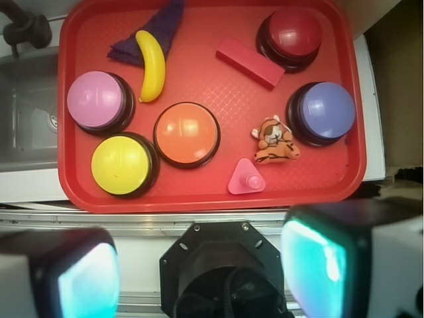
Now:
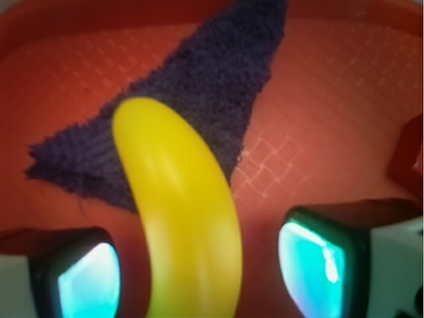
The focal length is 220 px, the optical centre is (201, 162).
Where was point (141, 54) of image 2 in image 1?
[140, 20]
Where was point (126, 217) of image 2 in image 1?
[137, 69]
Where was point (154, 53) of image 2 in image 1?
[144, 19]
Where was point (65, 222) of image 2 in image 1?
[118, 71]
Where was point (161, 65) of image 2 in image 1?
[146, 23]
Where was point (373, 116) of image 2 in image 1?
[214, 39]
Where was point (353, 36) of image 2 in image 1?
[212, 12]
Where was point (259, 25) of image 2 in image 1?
[175, 11]
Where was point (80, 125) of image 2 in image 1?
[124, 40]
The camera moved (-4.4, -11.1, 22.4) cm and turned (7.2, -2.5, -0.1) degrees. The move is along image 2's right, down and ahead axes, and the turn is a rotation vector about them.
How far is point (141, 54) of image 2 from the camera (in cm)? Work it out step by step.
Match in image 1: (140, 20)
Lens distortion: too large to triangulate
Depth by eye ~ 10.1 cm
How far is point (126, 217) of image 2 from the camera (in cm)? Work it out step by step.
Match in image 1: (137, 69)
Lens distortion: small
Corrected for the turn = (137, 69) rotated by (-7.2, 2.5, 0.1) degrees = (150, 101)
Parallax in y = 101 - 217 = -116 px
Pixels from centre = 101 - 162 = -61 px
Depth = (focal length * move down - pixels from centre * move ahead) / parallax = (220 * (-11.1) - (-61) * 22.4) / (-116) = (-2442 - (-1366.4)) / (-116) = -1075.6 / (-116) = 9.3 cm
